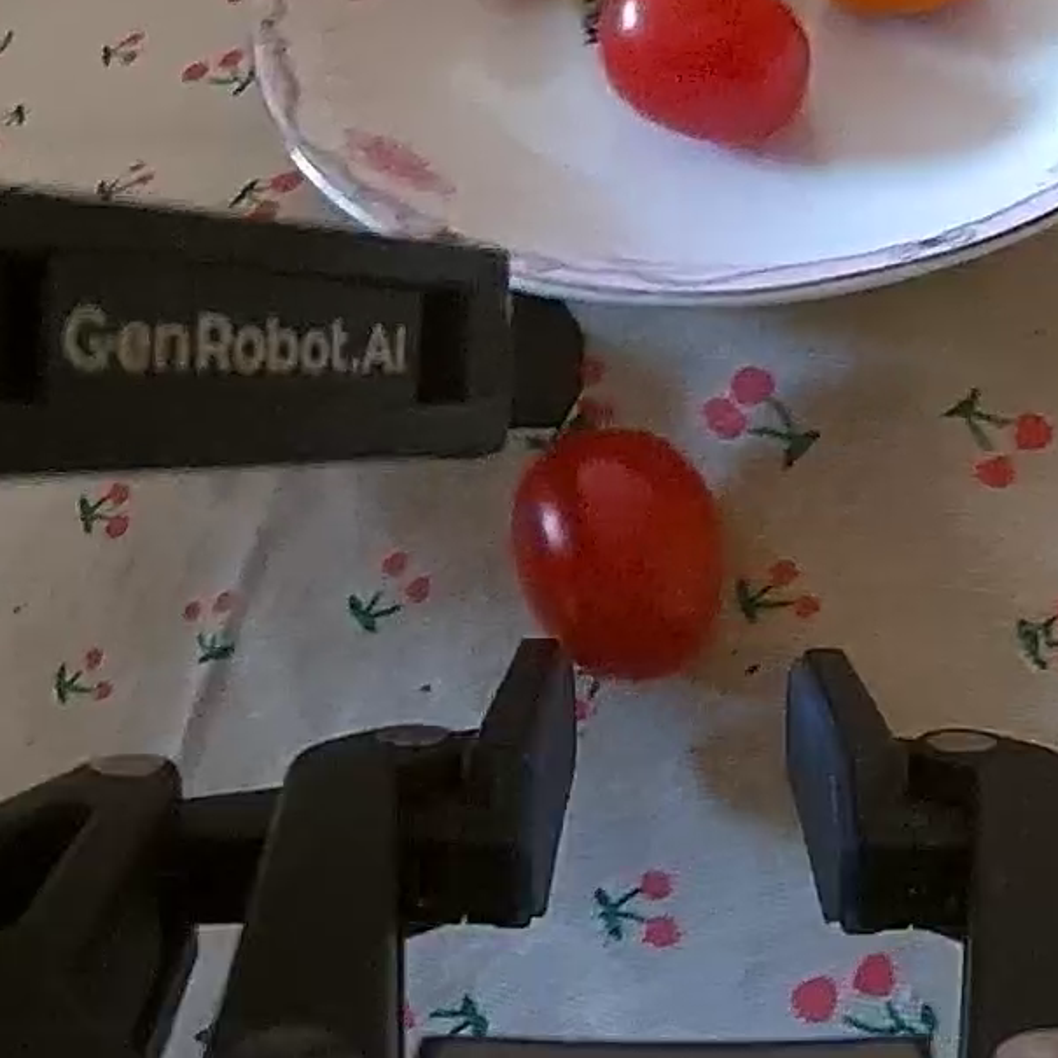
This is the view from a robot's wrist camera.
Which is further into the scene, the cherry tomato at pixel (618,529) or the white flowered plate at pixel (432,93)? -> white flowered plate
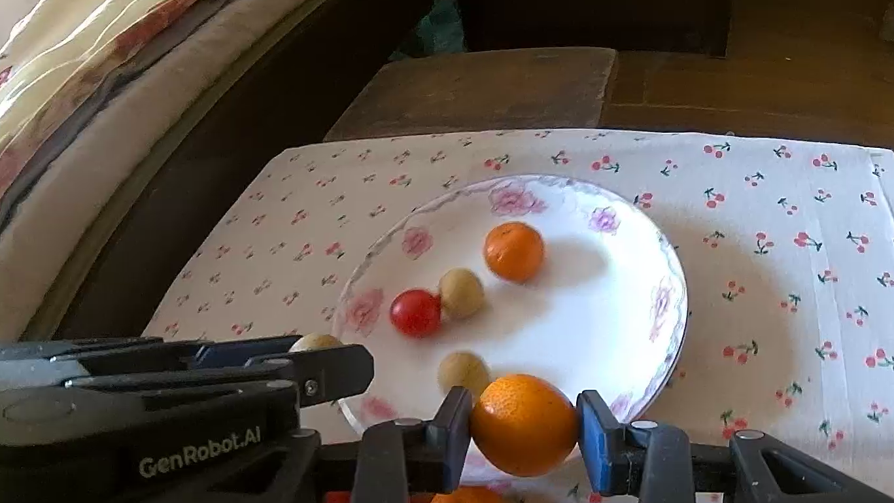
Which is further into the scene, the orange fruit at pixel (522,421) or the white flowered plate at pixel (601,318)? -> white flowered plate
